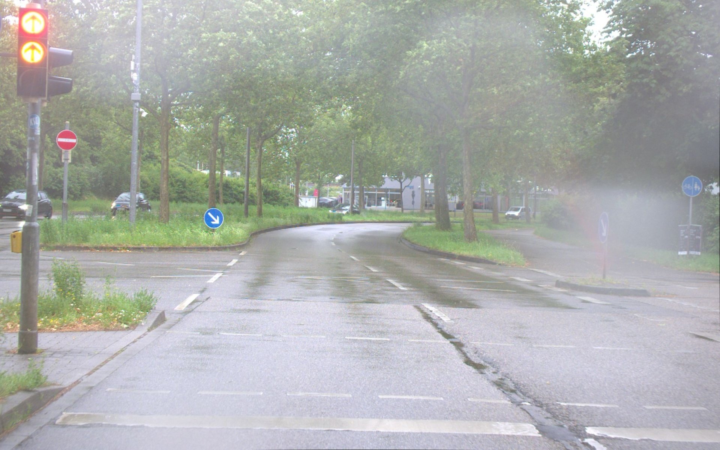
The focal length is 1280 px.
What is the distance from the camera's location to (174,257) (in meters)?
31.1

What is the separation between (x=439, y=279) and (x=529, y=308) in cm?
613

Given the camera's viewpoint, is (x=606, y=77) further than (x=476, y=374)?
Yes

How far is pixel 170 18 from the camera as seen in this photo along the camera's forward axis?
1902 inches

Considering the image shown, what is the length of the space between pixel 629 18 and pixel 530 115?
5.31m

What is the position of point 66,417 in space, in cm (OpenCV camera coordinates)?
(-202, 136, 890)

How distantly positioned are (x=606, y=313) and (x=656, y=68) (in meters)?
28.7

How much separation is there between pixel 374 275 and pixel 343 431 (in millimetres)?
17228

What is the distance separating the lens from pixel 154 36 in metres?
42.7

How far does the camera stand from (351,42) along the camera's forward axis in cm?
4878

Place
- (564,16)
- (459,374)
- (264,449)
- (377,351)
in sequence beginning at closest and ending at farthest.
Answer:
(264,449) < (459,374) < (377,351) < (564,16)

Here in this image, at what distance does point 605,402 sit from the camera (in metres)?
10.4

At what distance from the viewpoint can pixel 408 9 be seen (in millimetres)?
42436

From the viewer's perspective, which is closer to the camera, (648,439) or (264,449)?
(264,449)

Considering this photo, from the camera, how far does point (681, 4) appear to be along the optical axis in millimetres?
46975

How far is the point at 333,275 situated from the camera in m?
25.5

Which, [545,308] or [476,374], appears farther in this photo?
[545,308]

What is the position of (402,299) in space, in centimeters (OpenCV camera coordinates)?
(71, 124, 2035)

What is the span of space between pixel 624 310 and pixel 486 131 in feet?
105

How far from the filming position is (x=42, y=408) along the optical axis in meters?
8.82

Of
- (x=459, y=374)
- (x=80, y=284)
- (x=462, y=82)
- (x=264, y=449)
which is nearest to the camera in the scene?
(x=264, y=449)

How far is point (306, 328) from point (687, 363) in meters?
4.44

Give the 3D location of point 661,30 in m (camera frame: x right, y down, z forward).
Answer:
(11.34, -7.04, 47.98)
